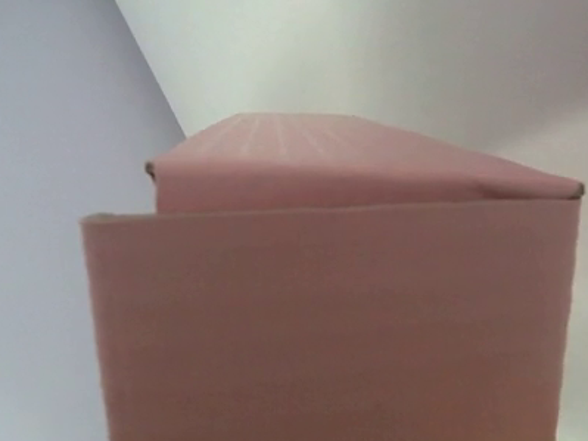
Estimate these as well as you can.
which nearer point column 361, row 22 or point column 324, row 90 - point column 361, row 22
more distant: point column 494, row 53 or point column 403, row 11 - point column 403, row 11
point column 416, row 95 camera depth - 9 inches
